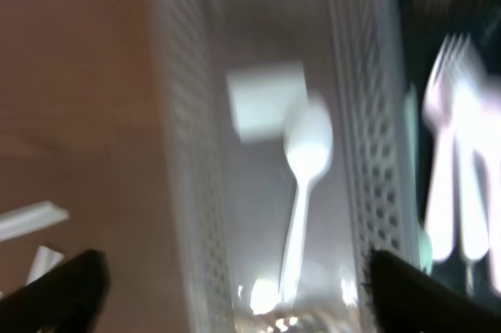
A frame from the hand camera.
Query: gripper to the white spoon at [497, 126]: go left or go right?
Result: Right.
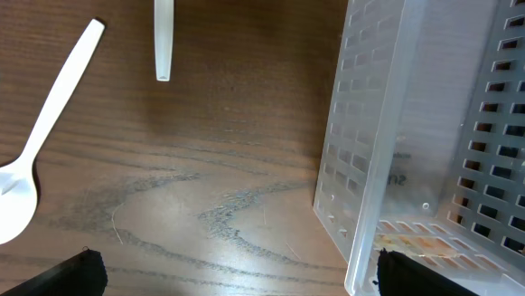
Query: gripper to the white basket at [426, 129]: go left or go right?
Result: Right.
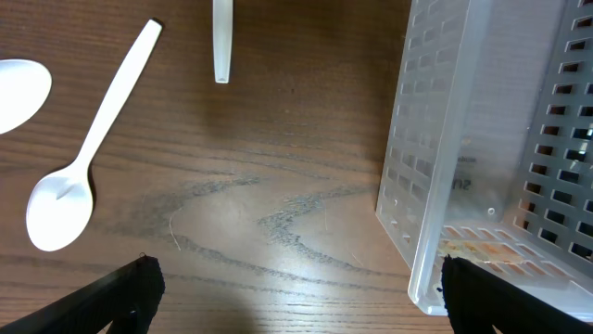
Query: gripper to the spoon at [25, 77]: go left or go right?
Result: Left.
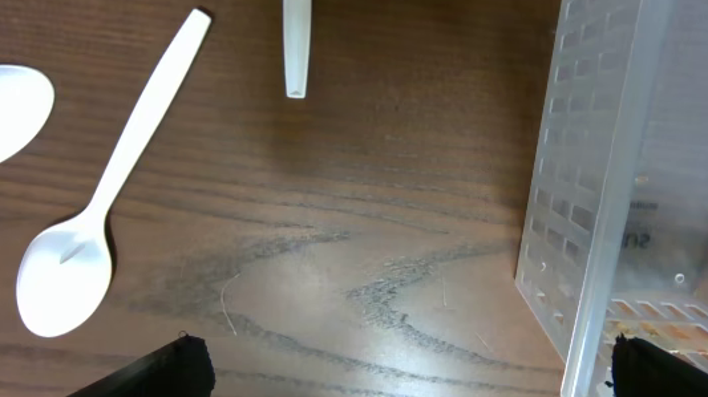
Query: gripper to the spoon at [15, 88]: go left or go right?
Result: Left.
